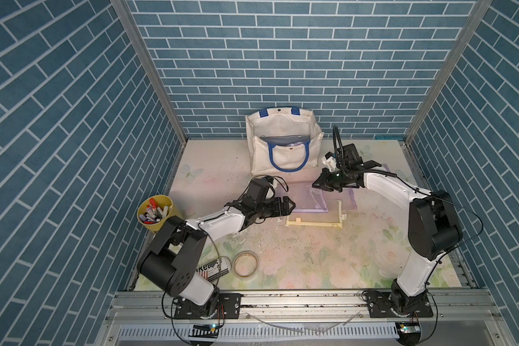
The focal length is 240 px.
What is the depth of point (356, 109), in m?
1.128
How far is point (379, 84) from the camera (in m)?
1.026
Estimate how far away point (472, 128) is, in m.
0.845
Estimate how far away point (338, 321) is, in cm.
72.7
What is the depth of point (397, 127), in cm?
122.7
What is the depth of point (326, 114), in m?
1.153
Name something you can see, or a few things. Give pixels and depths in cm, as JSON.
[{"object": "clear tape roll", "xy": [246, 264], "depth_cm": 83.6}]
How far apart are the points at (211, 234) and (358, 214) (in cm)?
64.2
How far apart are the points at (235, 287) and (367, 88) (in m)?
0.949
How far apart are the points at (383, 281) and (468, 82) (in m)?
0.781
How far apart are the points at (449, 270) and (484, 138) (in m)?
0.472
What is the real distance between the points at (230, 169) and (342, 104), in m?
0.609
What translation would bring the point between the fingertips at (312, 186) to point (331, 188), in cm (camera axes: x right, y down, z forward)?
5.9, -0.3, -8.1
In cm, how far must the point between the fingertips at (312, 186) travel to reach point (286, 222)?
17.9
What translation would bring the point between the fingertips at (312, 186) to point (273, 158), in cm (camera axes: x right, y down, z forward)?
-15.4, -10.8, 5.1
